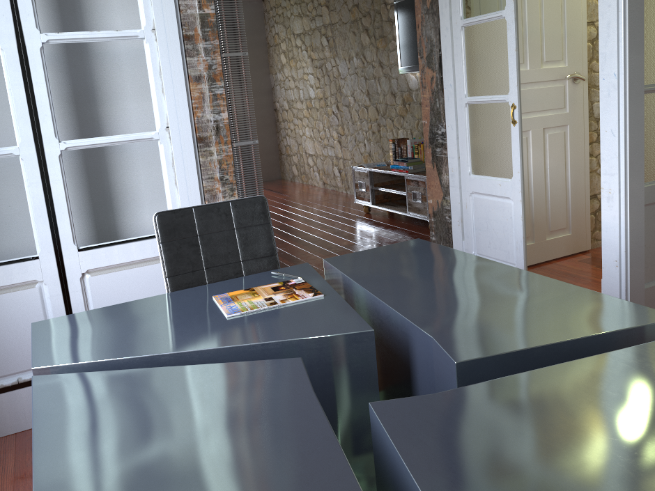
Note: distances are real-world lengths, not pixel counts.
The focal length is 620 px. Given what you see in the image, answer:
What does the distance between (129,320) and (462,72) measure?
7.92 ft

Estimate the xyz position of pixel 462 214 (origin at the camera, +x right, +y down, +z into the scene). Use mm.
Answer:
(821, -191, 3736)

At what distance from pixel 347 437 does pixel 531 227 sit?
2.84 metres

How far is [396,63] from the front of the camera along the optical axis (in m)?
6.30

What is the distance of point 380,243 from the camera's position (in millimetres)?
5204

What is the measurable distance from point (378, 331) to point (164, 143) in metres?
1.38

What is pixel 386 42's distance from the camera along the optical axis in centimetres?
639

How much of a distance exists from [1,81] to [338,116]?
5.32 m

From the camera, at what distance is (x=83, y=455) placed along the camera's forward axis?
3.86 feet

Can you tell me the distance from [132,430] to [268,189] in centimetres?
784

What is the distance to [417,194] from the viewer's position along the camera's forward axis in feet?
17.9

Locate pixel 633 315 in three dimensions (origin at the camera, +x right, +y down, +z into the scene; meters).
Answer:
(0.77, 0.18, 1.55)

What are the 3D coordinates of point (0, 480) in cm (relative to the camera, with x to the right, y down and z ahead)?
(-119, 86, 233)

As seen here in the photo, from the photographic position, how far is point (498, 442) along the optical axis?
1080 millimetres

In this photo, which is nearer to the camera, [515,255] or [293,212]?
[515,255]

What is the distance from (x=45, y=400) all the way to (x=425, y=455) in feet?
2.86

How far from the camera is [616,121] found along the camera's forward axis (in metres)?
2.60

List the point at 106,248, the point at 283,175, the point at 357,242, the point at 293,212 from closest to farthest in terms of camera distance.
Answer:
1. the point at 106,248
2. the point at 357,242
3. the point at 293,212
4. the point at 283,175

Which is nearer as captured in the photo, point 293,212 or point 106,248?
point 106,248

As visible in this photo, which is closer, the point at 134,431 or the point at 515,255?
the point at 134,431

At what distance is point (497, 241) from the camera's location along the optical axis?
3506 mm

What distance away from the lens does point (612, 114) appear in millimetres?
2604

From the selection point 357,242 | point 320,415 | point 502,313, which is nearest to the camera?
point 320,415
